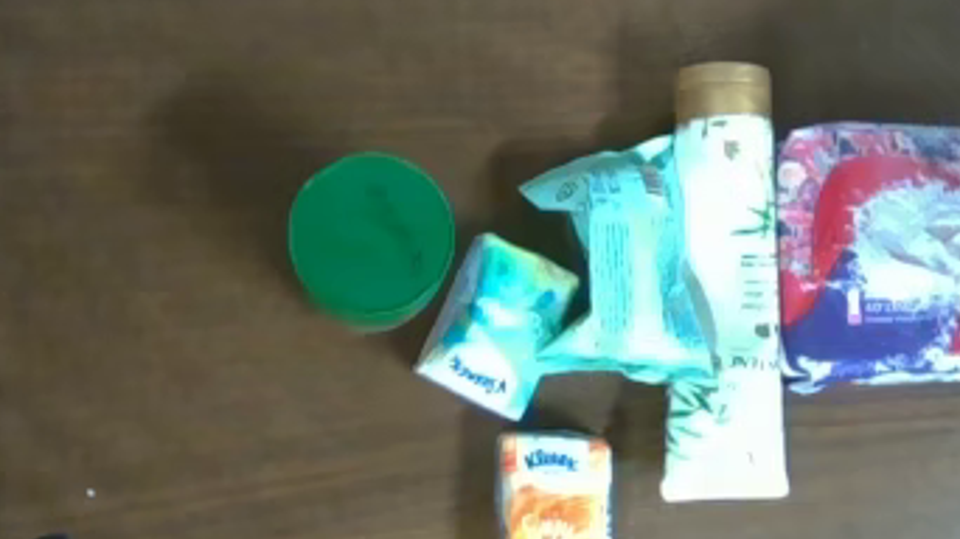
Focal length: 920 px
In reality, the green screw lid @ (x=371, y=231) is 7 centimetres wide.
